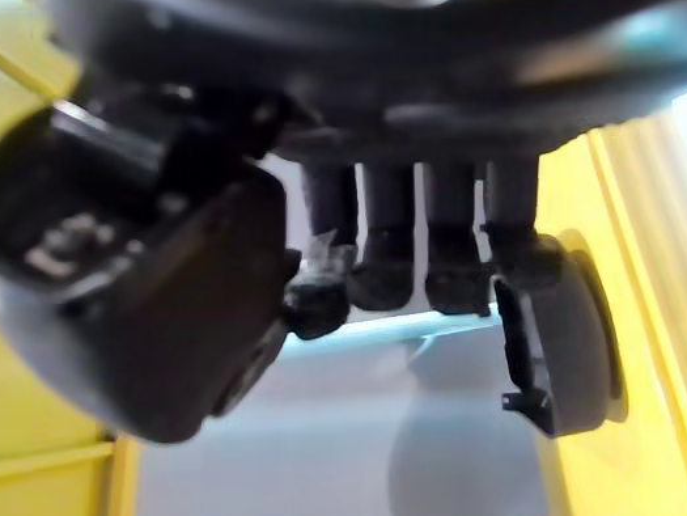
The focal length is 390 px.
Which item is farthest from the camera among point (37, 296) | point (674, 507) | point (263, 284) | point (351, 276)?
point (674, 507)

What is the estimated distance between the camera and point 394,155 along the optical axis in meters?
0.078

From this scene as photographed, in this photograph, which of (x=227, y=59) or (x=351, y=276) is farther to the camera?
(x=351, y=276)

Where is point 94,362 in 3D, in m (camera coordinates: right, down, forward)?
(-0.030, 0.013, 0.052)

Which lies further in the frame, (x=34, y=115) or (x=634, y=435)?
(x=634, y=435)

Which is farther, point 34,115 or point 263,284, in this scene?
point 263,284

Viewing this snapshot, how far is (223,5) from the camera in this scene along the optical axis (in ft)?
0.152

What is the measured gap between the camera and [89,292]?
0.048 m

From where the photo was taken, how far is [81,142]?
2.16 inches

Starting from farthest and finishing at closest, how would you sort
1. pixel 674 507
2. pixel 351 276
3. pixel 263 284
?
1. pixel 674 507
2. pixel 351 276
3. pixel 263 284

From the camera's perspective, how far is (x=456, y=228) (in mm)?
119

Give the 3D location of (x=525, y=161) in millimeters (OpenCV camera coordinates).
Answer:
(46, -24, 97)

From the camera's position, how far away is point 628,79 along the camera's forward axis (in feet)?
0.164

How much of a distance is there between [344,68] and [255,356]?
0.197 feet

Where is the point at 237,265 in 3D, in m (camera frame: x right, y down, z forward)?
(-0.018, 0.001, 0.069)

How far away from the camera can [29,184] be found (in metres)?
0.052

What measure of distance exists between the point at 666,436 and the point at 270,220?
0.186m

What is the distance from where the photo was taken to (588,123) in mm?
59

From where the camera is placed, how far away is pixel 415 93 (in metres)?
0.054

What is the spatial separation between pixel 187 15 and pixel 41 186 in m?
0.028

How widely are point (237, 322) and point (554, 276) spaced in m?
0.085
